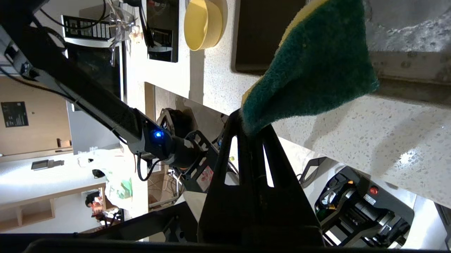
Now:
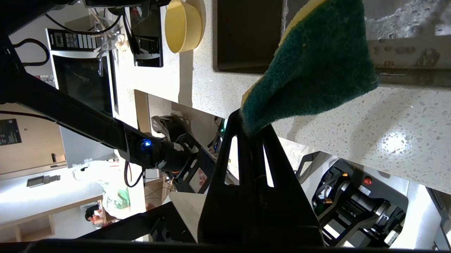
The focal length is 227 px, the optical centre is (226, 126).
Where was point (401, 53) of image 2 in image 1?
[427, 67]
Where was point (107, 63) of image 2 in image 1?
[120, 54]
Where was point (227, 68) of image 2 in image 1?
[245, 69]
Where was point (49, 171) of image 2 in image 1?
[54, 156]
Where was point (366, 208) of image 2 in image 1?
[369, 217]
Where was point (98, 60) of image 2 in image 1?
[111, 50]
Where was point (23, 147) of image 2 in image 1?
[29, 130]
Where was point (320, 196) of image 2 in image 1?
[323, 201]
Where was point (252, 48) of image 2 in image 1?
[271, 50]
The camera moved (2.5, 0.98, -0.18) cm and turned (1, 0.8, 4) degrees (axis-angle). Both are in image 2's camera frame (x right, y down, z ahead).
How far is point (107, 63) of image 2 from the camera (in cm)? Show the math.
In image 1: (120, 54)
Lens distortion: small
With the camera's turn undone = (120, 54) rotated by (-1, -0.8, -4) degrees = (112, 66)
Parallax in x = 112 − 107 = 5 px, too small to triangulate
Estimated depth ≈ 125.1 cm
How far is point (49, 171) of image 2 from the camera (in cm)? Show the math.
In image 1: (54, 156)
Lens distortion: small
With the camera's turn undone = (54, 156) rotated by (-1, -0.8, -4) degrees = (51, 173)
Parallax in x = 51 − 49 = 2 px, too small to triangulate
Estimated depth ≈ 278.3 cm
